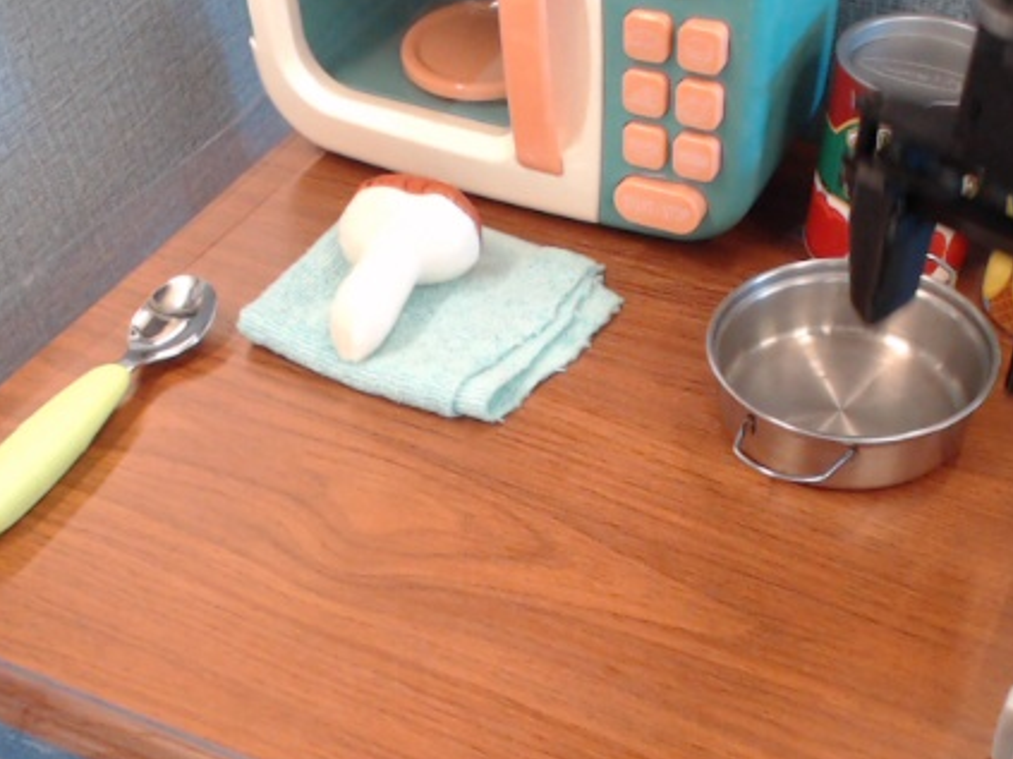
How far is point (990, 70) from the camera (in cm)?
38.4
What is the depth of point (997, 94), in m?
0.386
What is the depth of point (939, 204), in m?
0.426
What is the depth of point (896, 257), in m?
0.447
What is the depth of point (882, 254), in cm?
44.0
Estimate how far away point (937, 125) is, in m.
0.419
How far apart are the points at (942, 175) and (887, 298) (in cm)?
4.0
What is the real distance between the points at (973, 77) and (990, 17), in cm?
2.2
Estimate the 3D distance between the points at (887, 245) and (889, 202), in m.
0.015
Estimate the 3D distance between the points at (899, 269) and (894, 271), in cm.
0.3
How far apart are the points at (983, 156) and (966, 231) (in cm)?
2.9
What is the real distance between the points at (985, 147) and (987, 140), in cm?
0.2
